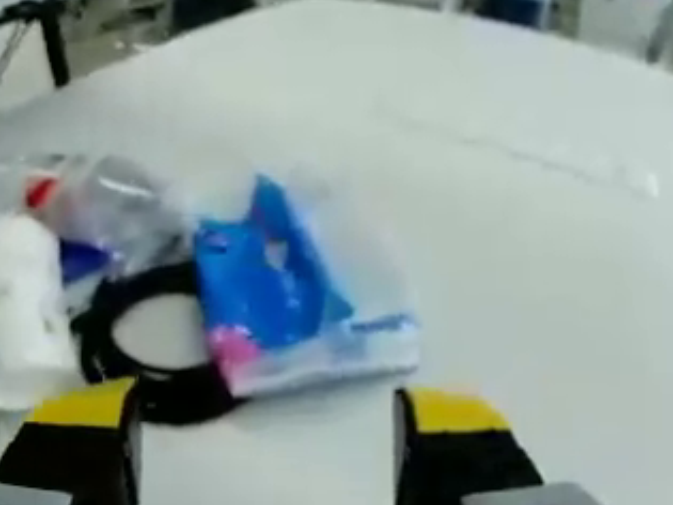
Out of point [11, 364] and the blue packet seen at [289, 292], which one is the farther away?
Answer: The blue packet seen at [289, 292]
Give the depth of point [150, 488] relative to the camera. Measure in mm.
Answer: 173 millimeters
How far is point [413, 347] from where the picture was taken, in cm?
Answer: 23.2 centimeters
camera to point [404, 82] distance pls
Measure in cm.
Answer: 53.6 centimeters
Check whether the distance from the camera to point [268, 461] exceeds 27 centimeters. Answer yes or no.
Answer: No
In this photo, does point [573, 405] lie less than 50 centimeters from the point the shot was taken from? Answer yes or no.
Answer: Yes
